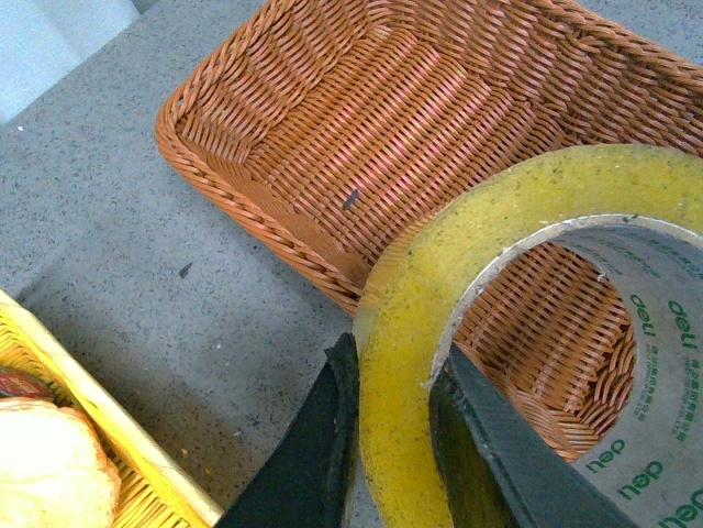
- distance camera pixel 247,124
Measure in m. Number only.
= 0.311
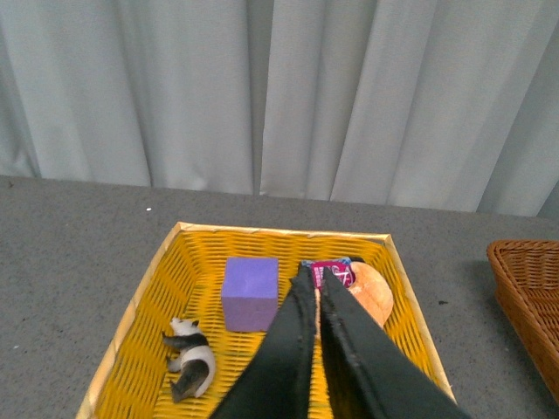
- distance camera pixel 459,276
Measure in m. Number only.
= 0.485
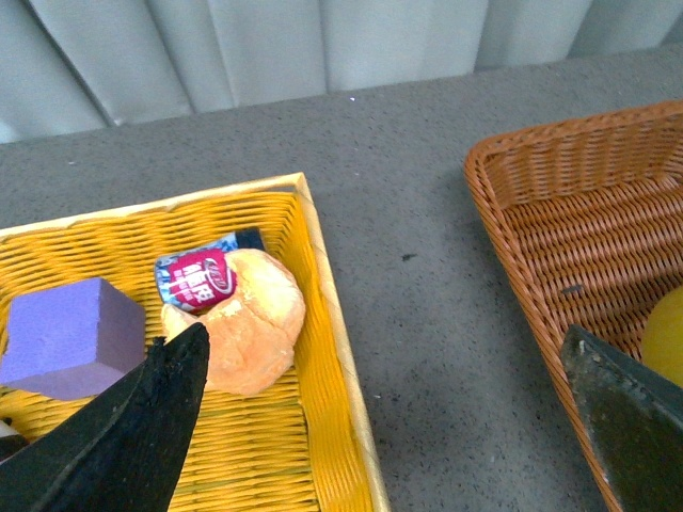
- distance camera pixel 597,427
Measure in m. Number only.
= 0.088
